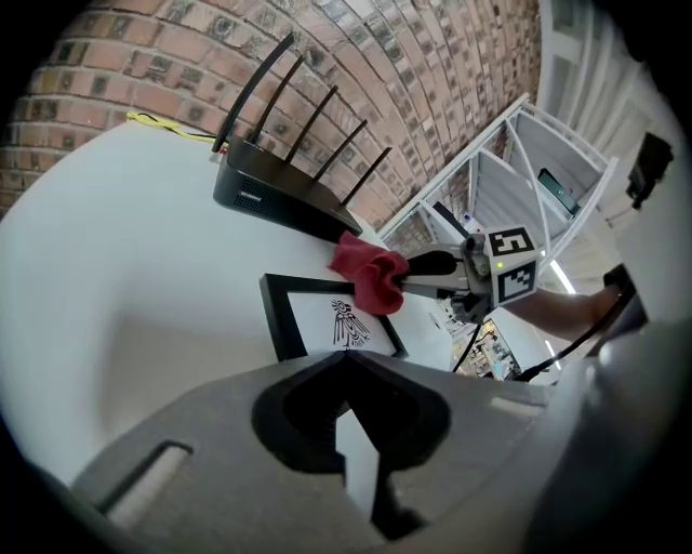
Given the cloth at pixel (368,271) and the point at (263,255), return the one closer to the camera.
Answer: point at (263,255)
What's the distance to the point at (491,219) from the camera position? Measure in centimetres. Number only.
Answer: 100
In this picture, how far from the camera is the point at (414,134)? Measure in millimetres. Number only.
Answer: 468
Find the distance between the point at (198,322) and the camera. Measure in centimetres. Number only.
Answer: 8
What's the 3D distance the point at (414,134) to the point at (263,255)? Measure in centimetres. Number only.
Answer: 67
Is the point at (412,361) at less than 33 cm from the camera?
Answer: Yes
